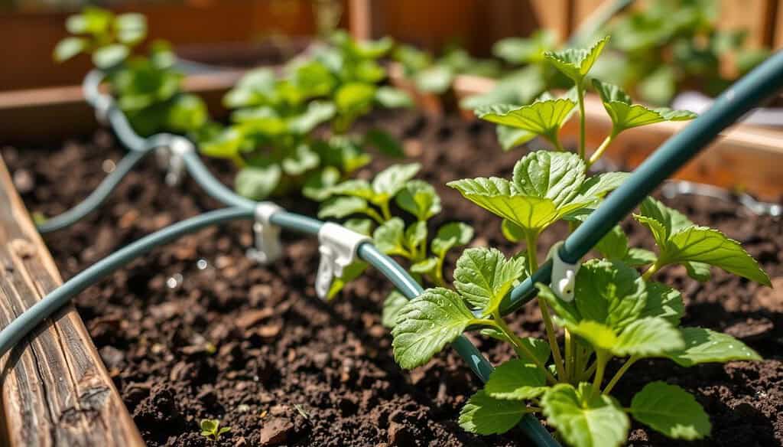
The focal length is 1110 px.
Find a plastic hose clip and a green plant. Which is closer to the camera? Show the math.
Plastic hose clip: at (335, 254), depth ≈ 75.2 cm
Green plant: at (592, 299), depth ≈ 59.2 cm
Compare the depths: 59.2 < 75.2
Closer: green plant
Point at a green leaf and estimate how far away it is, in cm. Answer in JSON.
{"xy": [512, 202], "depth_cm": 58.9}
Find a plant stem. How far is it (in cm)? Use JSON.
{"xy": [553, 340], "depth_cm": 64.3}
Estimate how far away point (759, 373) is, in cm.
70.9
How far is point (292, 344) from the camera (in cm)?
80.4
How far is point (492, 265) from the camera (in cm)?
63.5
